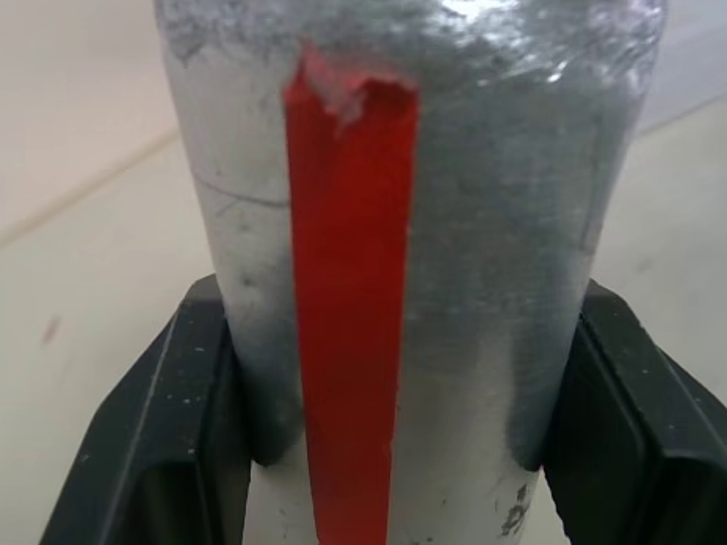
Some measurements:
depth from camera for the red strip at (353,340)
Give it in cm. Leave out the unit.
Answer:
6.0
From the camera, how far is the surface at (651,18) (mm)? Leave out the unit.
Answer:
57
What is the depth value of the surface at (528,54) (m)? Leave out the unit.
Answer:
0.053
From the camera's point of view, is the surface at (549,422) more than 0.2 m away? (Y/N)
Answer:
N
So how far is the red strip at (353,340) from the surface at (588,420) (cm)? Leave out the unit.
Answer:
2.9
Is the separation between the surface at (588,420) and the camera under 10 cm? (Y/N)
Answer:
Y
